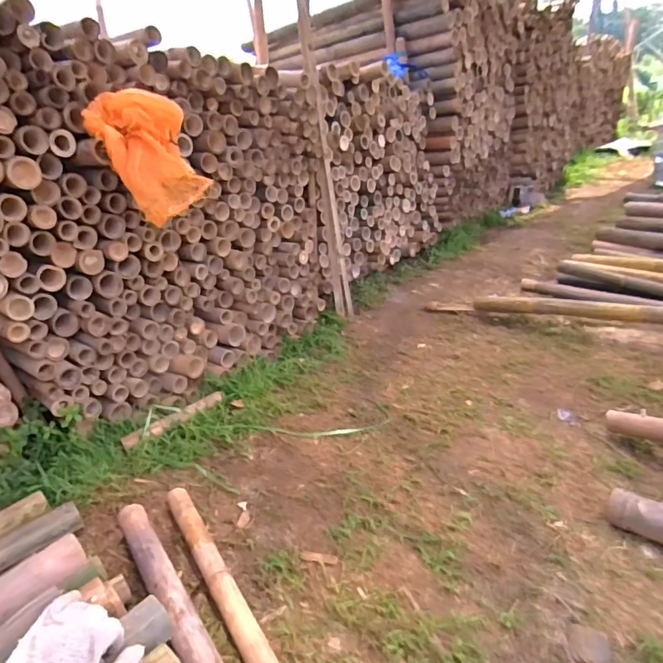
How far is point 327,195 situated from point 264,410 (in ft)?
3.72

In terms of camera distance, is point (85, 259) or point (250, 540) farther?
point (85, 259)

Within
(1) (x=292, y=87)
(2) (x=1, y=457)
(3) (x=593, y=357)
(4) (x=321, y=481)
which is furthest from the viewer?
(1) (x=292, y=87)

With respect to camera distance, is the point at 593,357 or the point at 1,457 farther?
the point at 593,357

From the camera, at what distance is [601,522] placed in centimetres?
116.2

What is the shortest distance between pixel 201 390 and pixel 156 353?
0.22 metres

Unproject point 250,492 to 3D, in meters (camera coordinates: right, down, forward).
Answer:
(-0.225, 0.452, 1.378)

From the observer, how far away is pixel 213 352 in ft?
6.61

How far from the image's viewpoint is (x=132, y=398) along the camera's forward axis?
1765 millimetres

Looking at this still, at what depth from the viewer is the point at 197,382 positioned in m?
1.91

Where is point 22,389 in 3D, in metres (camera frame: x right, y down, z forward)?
(-1.011, 0.190, 1.609)

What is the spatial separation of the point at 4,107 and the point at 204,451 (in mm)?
1109

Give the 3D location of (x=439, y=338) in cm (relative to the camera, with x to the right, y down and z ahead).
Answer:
(50.1, 3.2, 227.4)

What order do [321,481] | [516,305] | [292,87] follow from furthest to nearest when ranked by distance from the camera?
[516,305]
[292,87]
[321,481]

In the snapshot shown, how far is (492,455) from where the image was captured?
4.701ft

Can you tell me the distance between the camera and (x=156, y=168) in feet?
4.74

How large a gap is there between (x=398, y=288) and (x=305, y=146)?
101.5 cm

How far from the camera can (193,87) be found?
5.469 feet

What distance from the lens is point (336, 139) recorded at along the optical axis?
243.3 centimetres

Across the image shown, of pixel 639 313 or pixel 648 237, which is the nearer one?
pixel 639 313

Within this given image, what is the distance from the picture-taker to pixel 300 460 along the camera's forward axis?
1491 mm

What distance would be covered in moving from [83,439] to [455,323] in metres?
1.67

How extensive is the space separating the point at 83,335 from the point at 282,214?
100.2cm
